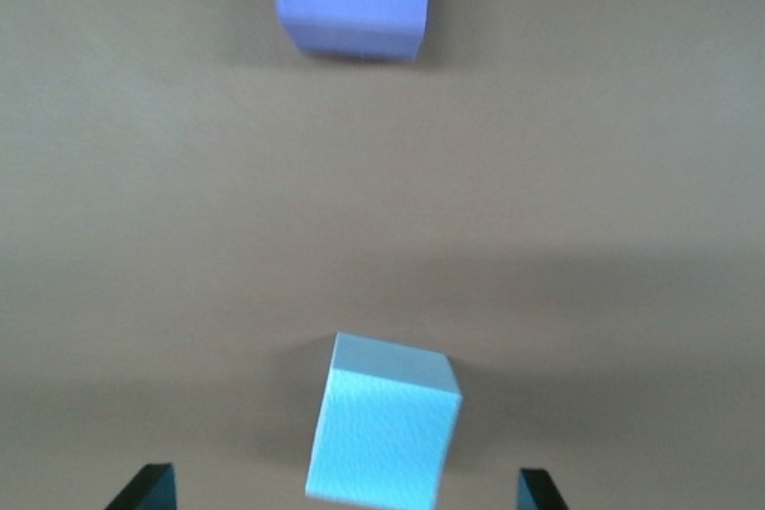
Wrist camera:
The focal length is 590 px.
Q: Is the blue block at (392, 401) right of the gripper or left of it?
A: Right
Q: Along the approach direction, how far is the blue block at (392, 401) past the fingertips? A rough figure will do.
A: Around 0.09 meters
